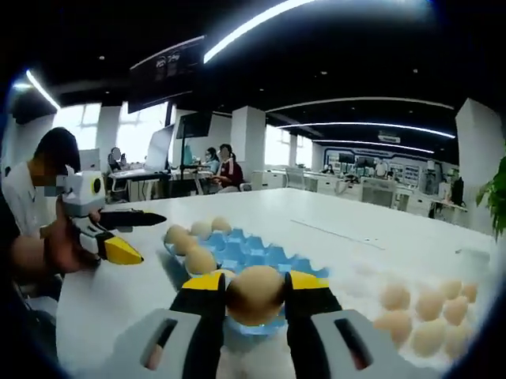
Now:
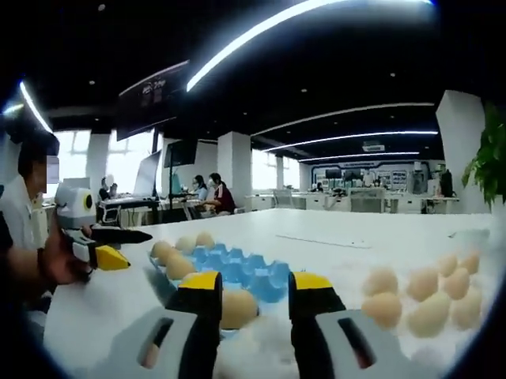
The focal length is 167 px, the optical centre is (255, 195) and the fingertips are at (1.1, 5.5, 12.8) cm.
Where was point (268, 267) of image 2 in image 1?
[289, 261]
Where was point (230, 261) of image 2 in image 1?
[248, 254]
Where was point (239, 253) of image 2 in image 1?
[258, 242]
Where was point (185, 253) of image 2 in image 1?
[201, 239]
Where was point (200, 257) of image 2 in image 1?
[218, 244]
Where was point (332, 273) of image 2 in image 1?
[343, 270]
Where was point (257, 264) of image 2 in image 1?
[278, 257]
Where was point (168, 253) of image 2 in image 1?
[186, 242]
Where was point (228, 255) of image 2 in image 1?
[246, 242]
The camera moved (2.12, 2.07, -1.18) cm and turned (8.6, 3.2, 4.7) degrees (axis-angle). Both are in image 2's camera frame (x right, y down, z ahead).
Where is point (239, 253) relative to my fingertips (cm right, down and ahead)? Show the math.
Same point in image 1: (258, 242)
Lens distortion: too large to triangulate
Depth by eye ≈ 28.1 cm
Right of the camera ≈ -2.8 cm
Down from the camera ≈ 10.3 cm
From the fingertips = (right, down, depth) - fingertips = (-2.8, 10.3, 28.1) - (1.1, 5.5, 12.8) = (-3.9, 4.8, 15.3) cm
Between the fingers? no
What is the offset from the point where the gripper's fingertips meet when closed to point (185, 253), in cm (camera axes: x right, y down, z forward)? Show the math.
Same point in image 1: (201, 239)
Lens distortion: too large to triangulate
Depth by eye ≈ 26.8 cm
Right of the camera ≈ -12.6 cm
Down from the camera ≈ 10.4 cm
From the fingertips = (right, down, depth) - fingertips = (-12.6, 10.4, 26.8) - (1.1, 5.5, 12.8) = (-13.7, 4.9, 14.0) cm
Between the fingers? no
